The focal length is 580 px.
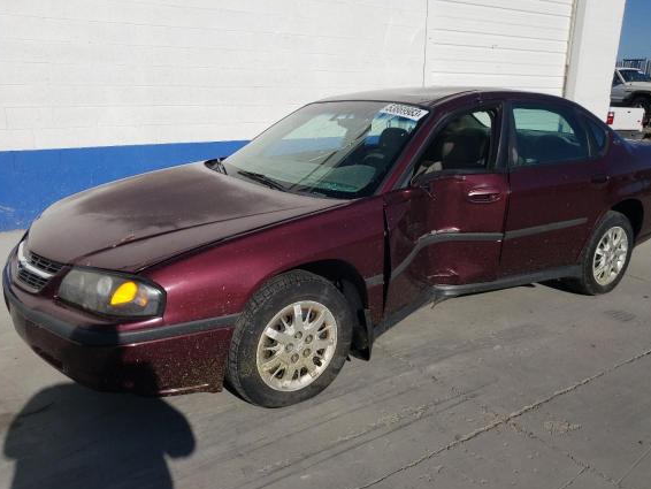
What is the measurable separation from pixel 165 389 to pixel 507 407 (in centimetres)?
168

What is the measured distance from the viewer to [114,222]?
291 centimetres

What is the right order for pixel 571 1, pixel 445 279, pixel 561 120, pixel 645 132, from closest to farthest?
pixel 445 279 < pixel 561 120 < pixel 571 1 < pixel 645 132

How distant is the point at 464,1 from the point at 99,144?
585 cm

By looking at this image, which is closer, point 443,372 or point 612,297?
point 443,372

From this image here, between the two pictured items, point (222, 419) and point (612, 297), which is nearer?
point (222, 419)

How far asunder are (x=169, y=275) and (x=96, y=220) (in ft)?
2.68

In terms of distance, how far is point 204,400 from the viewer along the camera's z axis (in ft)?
9.79

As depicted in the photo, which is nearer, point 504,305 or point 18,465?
point 18,465

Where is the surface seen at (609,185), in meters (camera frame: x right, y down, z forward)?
(2.03, -0.42, 4.12)

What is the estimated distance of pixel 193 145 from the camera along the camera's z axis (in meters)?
7.02

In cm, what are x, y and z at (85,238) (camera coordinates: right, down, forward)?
(-113, -3, 277)

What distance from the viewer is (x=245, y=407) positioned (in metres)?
2.92

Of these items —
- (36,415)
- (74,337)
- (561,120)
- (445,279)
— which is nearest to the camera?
(74,337)

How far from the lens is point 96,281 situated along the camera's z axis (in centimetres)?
248

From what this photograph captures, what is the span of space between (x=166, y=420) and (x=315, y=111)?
90.7 inches

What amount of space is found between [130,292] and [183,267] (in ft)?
0.77

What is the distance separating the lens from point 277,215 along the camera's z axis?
2818 mm

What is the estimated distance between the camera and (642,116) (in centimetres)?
1154

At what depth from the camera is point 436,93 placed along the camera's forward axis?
376 centimetres

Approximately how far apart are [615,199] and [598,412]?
191cm

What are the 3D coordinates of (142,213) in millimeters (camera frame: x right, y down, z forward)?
(-939, -159, 2999)

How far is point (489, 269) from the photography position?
3.67 meters
